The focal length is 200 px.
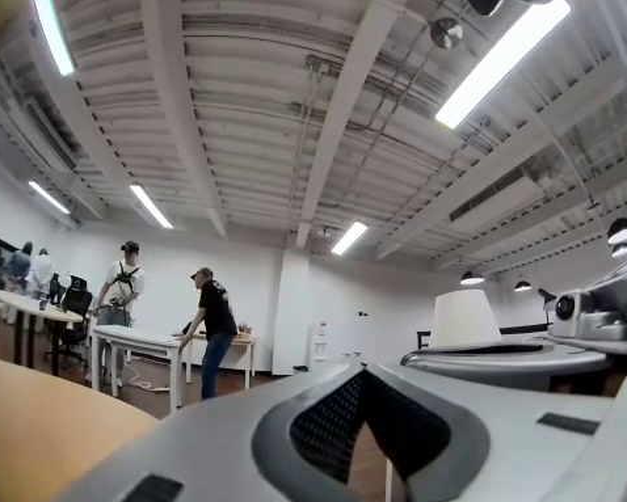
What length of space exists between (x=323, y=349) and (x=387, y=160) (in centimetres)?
314.7

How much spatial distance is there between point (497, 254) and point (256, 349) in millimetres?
5915

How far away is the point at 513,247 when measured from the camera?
3165mm

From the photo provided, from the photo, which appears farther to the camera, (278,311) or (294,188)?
(278,311)

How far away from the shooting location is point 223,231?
3.812 meters

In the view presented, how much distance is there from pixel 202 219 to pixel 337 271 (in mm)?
3019

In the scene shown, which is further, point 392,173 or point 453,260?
point 453,260

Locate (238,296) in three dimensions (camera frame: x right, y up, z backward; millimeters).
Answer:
(-1443, -844, -3699)

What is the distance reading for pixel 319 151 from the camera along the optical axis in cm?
186.7

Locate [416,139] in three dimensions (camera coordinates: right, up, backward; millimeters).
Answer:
(1050, 1239, -1810)

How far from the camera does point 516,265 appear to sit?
3.361 metres

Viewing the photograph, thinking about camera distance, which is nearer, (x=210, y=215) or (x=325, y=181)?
(x=325, y=181)

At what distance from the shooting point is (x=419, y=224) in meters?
2.950

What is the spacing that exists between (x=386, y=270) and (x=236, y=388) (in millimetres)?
3723

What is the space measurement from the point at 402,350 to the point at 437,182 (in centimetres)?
355.3

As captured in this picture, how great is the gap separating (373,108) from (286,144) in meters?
1.044

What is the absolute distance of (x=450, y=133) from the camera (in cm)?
160.6

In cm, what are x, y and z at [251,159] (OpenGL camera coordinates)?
(-82.3, 117.1, -247.8)

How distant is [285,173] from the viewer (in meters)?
2.674

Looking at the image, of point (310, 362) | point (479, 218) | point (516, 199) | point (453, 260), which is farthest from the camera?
point (453, 260)

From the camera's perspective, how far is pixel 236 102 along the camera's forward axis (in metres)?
1.755

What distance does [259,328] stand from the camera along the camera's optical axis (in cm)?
358.4

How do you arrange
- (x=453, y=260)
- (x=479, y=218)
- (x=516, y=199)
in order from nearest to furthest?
(x=516, y=199), (x=479, y=218), (x=453, y=260)
